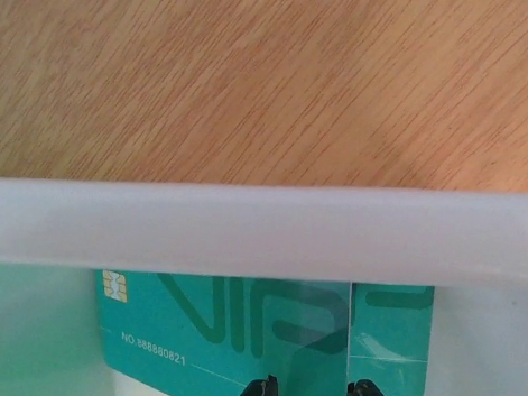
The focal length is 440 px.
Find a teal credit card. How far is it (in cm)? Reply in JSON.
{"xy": [193, 337], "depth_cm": 12.1}
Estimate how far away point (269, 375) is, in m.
0.11
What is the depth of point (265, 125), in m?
0.12
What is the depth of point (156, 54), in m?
0.12
